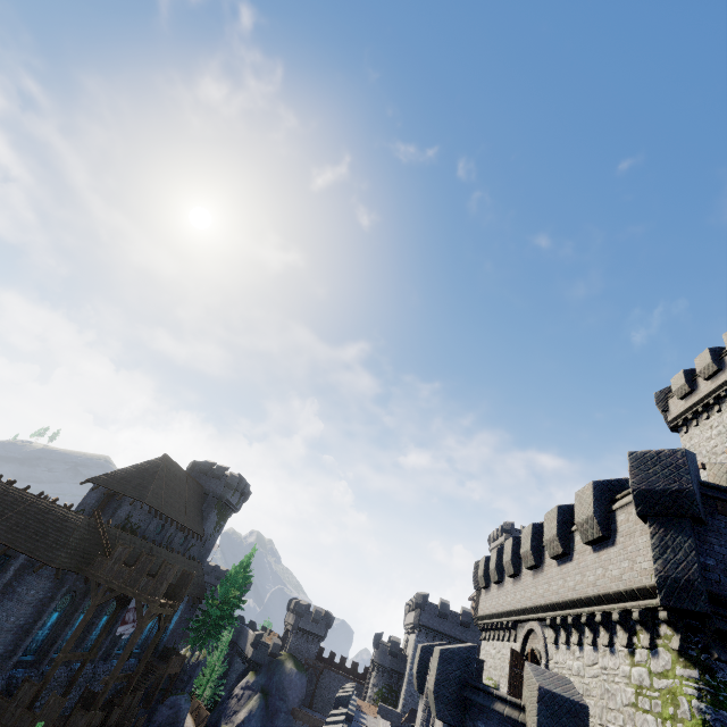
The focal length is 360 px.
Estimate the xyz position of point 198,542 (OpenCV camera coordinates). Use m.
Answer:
(-21.57, 23.35, 47.44)

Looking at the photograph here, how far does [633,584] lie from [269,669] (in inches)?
2454

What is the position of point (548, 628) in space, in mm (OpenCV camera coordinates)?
(7653, 10997, 15070)

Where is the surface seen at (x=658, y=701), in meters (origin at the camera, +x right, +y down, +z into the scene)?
(7.03, 8.06, 8.67)

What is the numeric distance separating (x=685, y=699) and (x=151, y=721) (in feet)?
157

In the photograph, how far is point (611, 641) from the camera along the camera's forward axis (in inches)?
427

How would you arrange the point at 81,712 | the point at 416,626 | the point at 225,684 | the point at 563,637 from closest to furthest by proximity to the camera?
1. the point at 563,637
2. the point at 81,712
3. the point at 416,626
4. the point at 225,684

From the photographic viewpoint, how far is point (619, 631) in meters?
10.7

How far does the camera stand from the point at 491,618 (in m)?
21.9

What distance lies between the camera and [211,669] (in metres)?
50.8

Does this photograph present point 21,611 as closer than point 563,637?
No

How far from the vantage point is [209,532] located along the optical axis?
49.7 meters

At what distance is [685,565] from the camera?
340 inches

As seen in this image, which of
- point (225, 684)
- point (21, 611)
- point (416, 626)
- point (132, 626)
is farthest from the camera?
point (225, 684)

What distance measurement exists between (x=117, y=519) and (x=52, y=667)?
42.7 feet

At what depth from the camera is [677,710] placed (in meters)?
8.09

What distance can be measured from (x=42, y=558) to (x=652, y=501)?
33843mm

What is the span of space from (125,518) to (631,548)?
3997 cm

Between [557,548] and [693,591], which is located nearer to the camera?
[693,591]

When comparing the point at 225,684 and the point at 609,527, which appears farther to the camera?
the point at 225,684

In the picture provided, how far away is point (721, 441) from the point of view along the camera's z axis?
22.6m

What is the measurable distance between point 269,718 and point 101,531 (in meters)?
41.0

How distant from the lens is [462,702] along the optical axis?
11.8 meters
